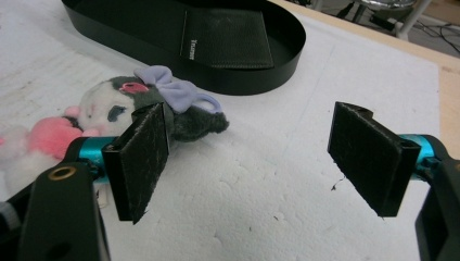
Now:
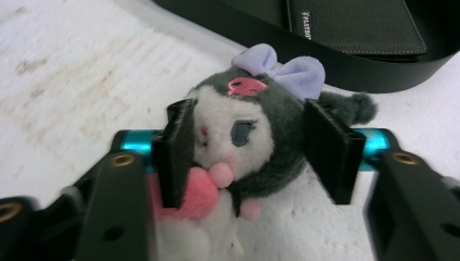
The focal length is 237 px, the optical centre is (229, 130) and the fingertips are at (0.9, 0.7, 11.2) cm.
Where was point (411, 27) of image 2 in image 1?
[266, 50]
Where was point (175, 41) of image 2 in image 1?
[91, 61]
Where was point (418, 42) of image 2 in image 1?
[268, 60]
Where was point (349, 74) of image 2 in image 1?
[223, 83]
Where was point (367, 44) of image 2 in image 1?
[233, 61]
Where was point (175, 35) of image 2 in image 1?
[92, 56]
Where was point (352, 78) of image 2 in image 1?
[225, 86]
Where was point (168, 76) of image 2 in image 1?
[80, 85]
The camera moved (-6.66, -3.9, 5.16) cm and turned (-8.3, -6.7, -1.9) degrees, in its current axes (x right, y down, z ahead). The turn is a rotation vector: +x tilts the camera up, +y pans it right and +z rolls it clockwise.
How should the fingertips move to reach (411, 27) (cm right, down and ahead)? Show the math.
Match in image 1: (266, 50)
Lens distortion: small
Without the rotation = (266, 50) rotated by (8.3, 6.7, 1.9) degrees = (302, 8)
Shift in x = 302 - 411 = -109 px
Pixels from centre = 302 - 229 = 73 px
Depth = (focal length · move right - pixels from centre · move ahead) / shift = (237 · (-6.66) - 73 · 5.16) / (-109) = (-1578.42 - 376.68) / (-109) = -1955.1 / (-109) = 17.9 cm
Right of the camera ≈ 13.9 cm
Down from the camera ≈ -7.9 cm
From the fingertips = (right, down, depth) - fingertips = (13.9, -7.9, 17.9) - (0.9, 0.7, 11.2) = (13.0, -8.6, 6.7) cm
Would closing now pinch that exact spot? no
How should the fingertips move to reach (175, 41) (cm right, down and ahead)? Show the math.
Match in image 1: (91, 61)
Lens distortion: small
Without the rotation = (91, 61) rotated by (8.3, 6.7, 1.9) degrees = (123, 23)
Shift in x = 123 - 175 = -52 px
Pixels from centre = 123 - 229 = -106 px
Depth = (focal length · move right - pixels from centre · move ahead) / shift = (237 · (-6.66) - (-106) · 5.16) / (-52) = (-1578.42 - (-546.96)) / (-52) = -1031.46 / (-52) = 19.8 cm
Right of the camera = (x - centre x) · depth / focal length = (175 - 229) · 19.8 / 237 = -4.5 cm
Down from the camera = (y - centre y) · depth / focal length = (41 - 130) · 19.8 / 237 = -7.4 cm
From the fingertips = (right, down, depth) - fingertips = (-4.5, -7.4, 19.8) - (0.9, 0.7, 11.2) = (-5.4, -8.1, 8.6) cm
Would closing now pinch that exact spot? no
